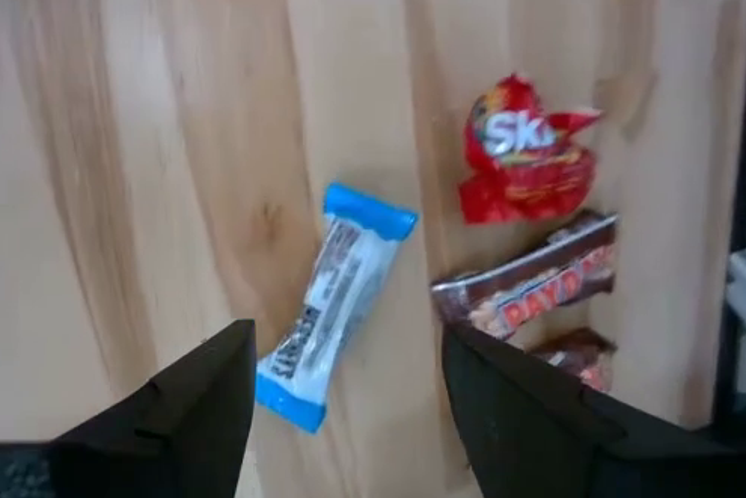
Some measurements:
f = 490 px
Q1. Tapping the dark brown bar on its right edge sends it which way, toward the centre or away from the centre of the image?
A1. Toward the centre

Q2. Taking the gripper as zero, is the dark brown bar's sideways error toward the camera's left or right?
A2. Right

